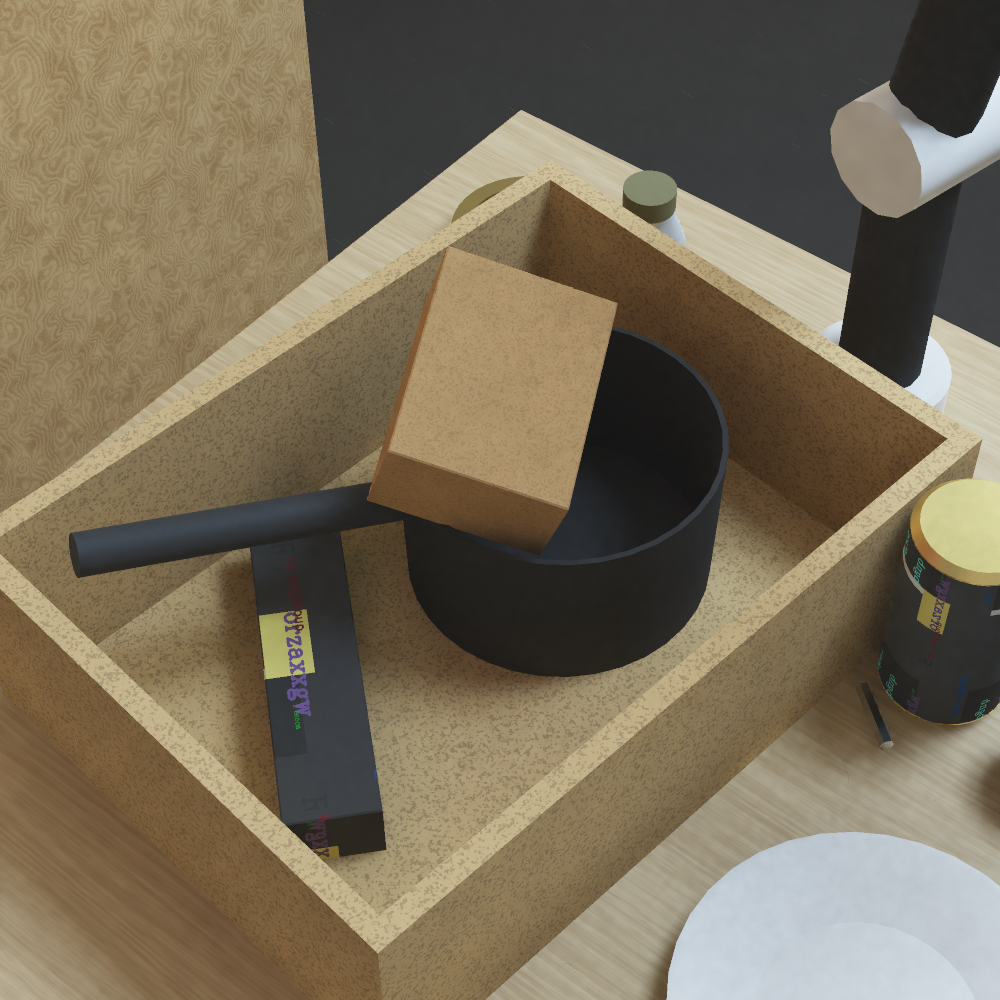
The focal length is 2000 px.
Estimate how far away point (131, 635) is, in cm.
105.5
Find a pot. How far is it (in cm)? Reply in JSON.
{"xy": [511, 597], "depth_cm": 98.9}
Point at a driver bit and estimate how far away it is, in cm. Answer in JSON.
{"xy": [874, 716], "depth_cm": 101.4}
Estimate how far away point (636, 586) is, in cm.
98.9
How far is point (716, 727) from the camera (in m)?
0.940
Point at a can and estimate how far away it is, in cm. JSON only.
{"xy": [947, 607], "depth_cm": 94.7}
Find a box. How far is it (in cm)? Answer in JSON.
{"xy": [317, 697], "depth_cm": 98.4}
